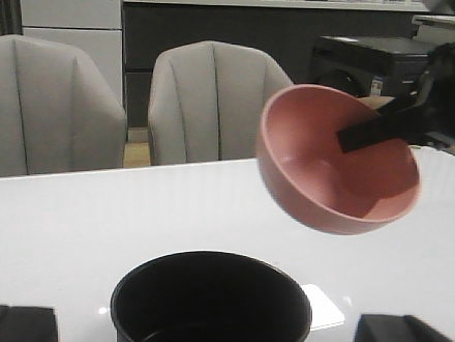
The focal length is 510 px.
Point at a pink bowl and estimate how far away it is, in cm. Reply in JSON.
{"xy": [338, 192], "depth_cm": 43.4}
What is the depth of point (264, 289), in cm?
47.9
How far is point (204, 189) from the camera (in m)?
0.878
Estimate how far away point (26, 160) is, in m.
1.326
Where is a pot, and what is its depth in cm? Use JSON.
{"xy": [212, 325], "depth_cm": 52.2}
